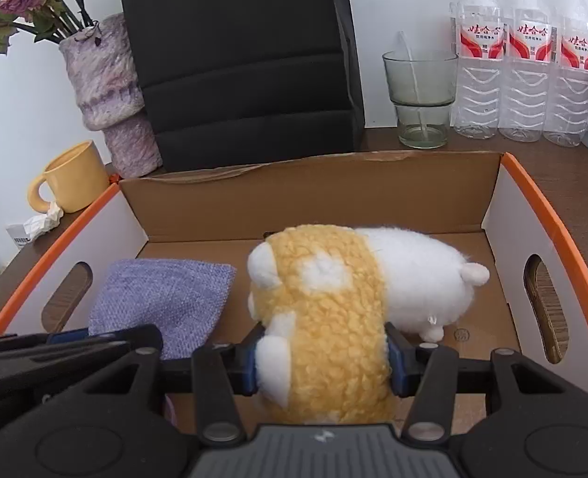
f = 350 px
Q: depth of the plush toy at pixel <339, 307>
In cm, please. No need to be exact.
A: 12 cm
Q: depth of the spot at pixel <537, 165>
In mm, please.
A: 315 mm
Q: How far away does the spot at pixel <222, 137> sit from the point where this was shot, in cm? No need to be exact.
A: 40 cm
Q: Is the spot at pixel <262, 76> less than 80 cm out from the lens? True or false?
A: true
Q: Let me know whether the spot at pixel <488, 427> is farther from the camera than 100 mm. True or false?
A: false
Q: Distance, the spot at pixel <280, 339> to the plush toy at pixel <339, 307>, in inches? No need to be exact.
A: 1 in
